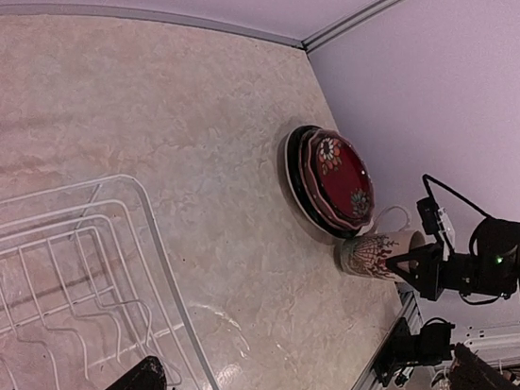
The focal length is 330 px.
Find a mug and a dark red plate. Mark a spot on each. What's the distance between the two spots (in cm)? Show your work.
Mug: at (361, 256), depth ~ 57.7 cm
Dark red plate: at (341, 172), depth ~ 61.2 cm
Difference in the image plane ~ 15.4 cm
Depth difference = 61.2 - 57.7 = 3.5 cm
Distance = sqrt(difference in the image plane**2 + depth difference**2) = sqrt(15.4**2 + 3.5**2) = 15.8 cm
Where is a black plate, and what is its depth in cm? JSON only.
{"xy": [293, 148], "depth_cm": 55.0}
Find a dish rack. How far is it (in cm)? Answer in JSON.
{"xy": [91, 298], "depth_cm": 27.5}
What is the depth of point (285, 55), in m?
0.69
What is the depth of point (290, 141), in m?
0.56
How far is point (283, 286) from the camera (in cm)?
49.9
